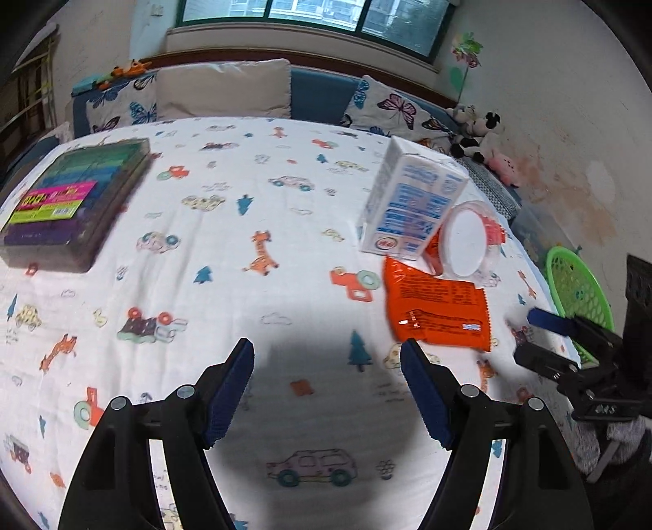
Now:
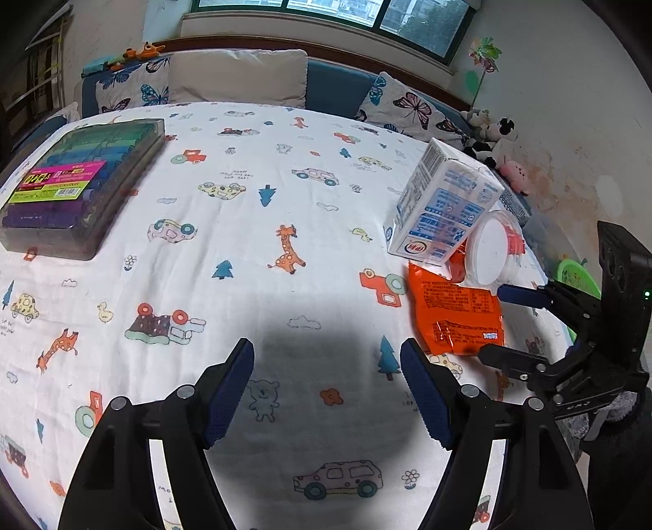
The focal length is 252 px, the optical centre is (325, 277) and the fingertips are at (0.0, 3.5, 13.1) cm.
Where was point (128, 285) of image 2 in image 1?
[120, 293]
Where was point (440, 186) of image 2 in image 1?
[400, 181]
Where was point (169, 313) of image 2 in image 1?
[155, 316]
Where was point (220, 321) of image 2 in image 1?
[200, 321]
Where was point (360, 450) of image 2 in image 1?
[332, 440]
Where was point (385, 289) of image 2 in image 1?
[356, 285]
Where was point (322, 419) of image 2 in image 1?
[293, 409]
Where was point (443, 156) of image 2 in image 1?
[400, 152]
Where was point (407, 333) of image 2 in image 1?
[379, 326]
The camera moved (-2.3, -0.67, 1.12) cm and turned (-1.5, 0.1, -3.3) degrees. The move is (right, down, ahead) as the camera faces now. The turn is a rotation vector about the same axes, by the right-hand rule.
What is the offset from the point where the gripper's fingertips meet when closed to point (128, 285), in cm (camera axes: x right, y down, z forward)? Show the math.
Same point in image 1: (120, 293)
Lens distortion: too large to triangulate
Depth ≈ 14.3 cm
Right of the camera ≈ -14.4 cm
Down from the camera ≈ 0.6 cm
Offset = (right, down, depth) - fingertips = (-14.4, 0.6, 14.3) - (0.0, 3.5, 13.1) = (-14.4, -2.9, 1.2) cm
Between the fingers? no
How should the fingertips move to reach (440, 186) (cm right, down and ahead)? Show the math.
Same point in image 1: (400, 181)
Lens distortion: too large to triangulate
Depth ≈ 16.2 cm
Right of the camera ≈ 8.4 cm
Down from the camera ≈ -6.7 cm
Offset = (right, down, depth) - fingertips = (8.4, -6.7, 16.2) - (0.0, 3.5, 13.1) = (8.4, -10.2, 3.1) cm
Between the fingers? no
